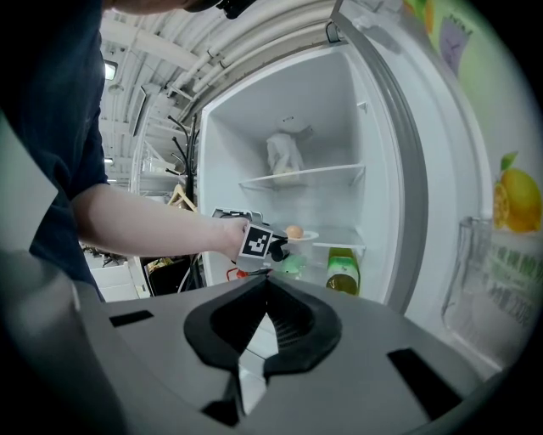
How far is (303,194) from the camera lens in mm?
626

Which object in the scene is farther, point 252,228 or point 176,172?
point 176,172

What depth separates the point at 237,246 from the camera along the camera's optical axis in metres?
0.21

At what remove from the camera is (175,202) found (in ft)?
2.34

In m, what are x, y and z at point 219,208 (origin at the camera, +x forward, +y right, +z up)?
(0.266, -0.114, 0.015)

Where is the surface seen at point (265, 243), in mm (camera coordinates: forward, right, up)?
(211, -10, -46)

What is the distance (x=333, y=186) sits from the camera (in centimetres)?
54.9

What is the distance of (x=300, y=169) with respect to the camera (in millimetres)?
480

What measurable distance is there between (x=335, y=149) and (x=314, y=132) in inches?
5.38

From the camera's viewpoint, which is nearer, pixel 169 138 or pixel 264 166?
pixel 264 166

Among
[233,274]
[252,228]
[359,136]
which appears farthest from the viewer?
[233,274]

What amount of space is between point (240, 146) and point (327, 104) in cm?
34.6

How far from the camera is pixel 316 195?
1.947 ft

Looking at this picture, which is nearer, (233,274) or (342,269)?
(342,269)

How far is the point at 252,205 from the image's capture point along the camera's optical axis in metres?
0.54

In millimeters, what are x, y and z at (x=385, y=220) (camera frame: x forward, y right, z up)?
(156, 172, -7)

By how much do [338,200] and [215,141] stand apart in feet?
1.79

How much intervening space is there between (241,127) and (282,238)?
428 millimetres

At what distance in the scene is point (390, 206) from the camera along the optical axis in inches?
5.37

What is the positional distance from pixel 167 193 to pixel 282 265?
1876 millimetres

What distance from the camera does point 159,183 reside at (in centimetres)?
101.4

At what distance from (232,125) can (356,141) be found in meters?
0.43

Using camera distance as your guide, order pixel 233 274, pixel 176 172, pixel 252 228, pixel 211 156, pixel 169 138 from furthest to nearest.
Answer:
pixel 169 138 > pixel 176 172 > pixel 233 274 > pixel 211 156 > pixel 252 228
